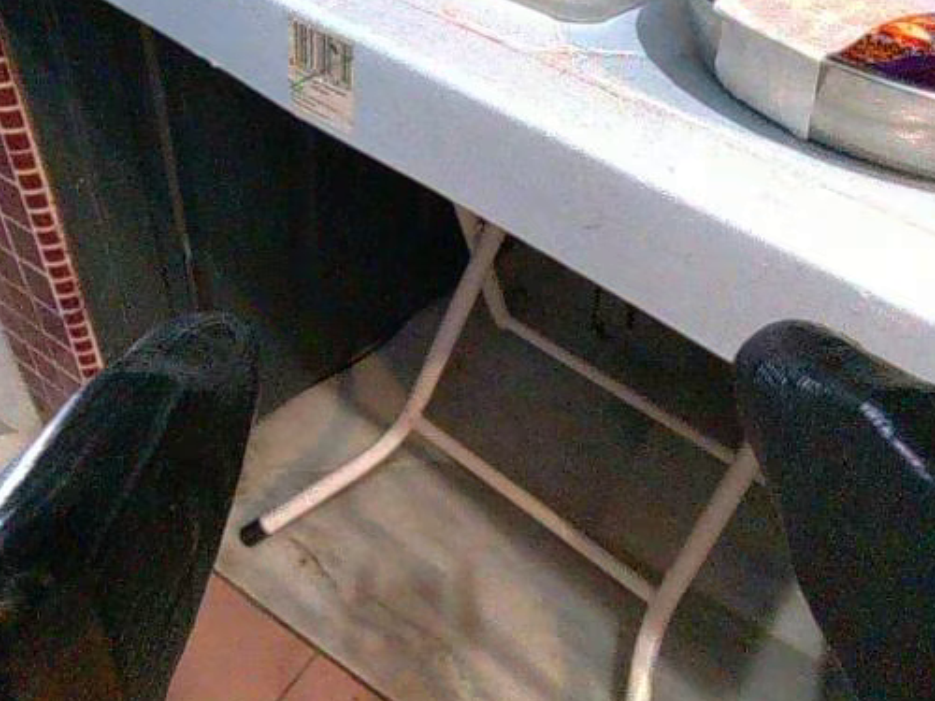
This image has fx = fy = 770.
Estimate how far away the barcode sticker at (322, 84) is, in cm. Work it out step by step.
True size ≈ 3.4 cm
Endpoints: (322, 30), (322, 120)
Apparent size = 120 - 30 = 90 px
Distance from the camera = focal length × true size / apparent size = 770 × 3.4 / 90 = 29.1 cm
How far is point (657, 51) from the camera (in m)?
0.285
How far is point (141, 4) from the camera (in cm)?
34.3
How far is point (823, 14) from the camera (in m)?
0.239
